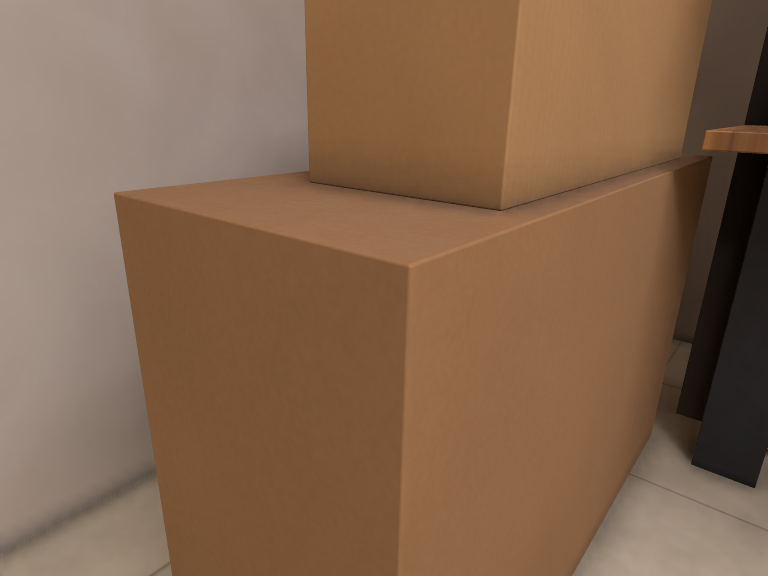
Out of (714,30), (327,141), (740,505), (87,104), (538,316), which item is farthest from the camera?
(714,30)

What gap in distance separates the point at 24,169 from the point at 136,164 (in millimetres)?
146

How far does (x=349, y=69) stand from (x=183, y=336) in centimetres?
25.3

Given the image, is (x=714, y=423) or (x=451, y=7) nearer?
(x=451, y=7)

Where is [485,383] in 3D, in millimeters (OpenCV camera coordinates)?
(67, 63, 344)

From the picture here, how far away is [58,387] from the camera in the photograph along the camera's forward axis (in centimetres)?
76.2

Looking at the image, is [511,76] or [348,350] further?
[511,76]

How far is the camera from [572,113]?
434mm

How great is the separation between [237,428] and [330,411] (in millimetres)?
113

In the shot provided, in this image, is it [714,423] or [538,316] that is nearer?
[538,316]

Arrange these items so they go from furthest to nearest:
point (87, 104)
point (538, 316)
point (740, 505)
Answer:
point (740, 505) > point (87, 104) > point (538, 316)

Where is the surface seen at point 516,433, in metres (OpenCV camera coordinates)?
(0.105, 0.116, 0.414)

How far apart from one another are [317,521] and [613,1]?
482 mm

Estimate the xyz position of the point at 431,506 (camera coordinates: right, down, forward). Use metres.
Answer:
(0.029, 0.135, 0.322)

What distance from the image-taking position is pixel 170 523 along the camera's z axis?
52.2 cm

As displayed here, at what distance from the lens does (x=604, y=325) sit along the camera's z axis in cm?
55.6

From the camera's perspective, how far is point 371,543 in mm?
318

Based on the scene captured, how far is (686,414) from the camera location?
1.027 meters

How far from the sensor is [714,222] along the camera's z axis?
4.472 ft

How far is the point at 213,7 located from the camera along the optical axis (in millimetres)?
816

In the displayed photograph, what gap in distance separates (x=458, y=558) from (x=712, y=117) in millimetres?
1363

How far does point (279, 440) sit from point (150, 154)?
603 mm

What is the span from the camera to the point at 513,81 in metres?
0.345
